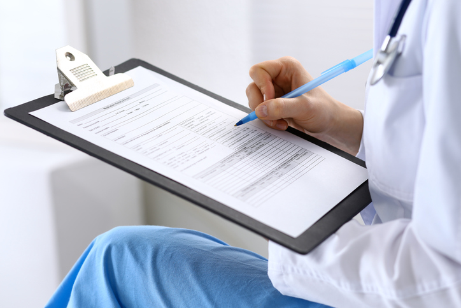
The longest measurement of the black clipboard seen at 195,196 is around 10.7 in.
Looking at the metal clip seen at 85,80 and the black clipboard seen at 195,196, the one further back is the metal clip.
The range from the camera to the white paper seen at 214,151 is 22.4 in.
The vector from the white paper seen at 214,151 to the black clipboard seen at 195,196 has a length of 2.6 in.
